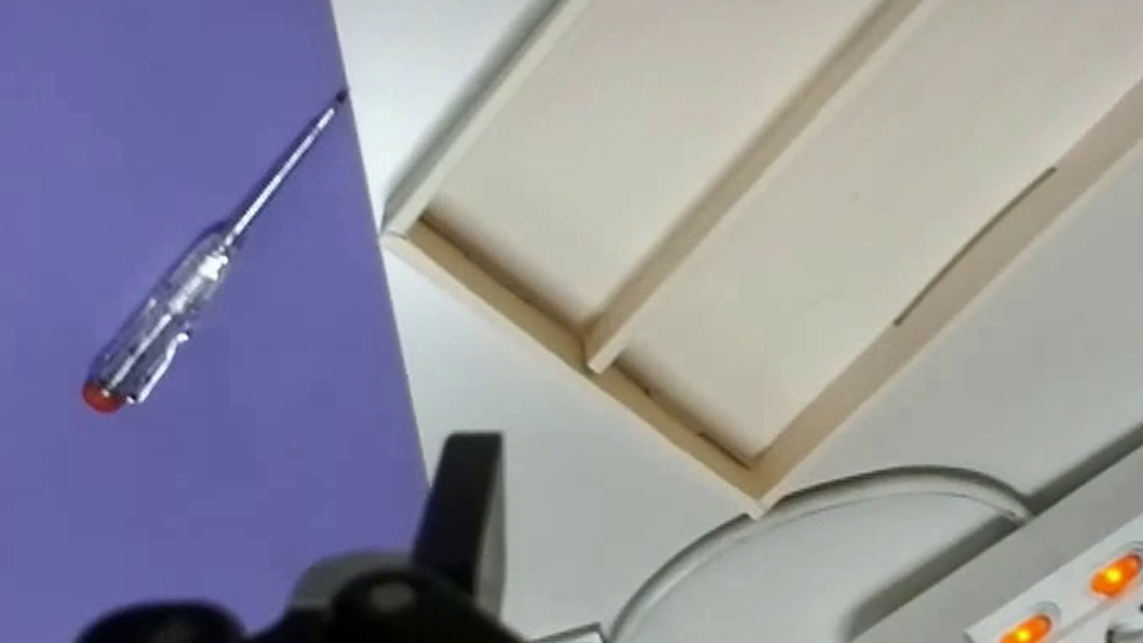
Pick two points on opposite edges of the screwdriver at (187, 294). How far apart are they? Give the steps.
Physical span ≈ 14.5 cm
Edges: (96, 409), (348, 94)
Apparent span = √((348 - 96)² + (409 - 94)²) = 403 px
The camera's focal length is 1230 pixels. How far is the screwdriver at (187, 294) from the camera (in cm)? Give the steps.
Depth = focal length × physical span / apparent span = 1230 × 14.5 / 403 = 44.3 cm
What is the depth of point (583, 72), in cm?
40.8
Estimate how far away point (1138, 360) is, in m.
0.487
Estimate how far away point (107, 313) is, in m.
0.430
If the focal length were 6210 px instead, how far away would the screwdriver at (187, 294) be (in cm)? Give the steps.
Depth = focal length × physical span / apparent span = 6210 × 14.5 / 403 = 223.4 cm
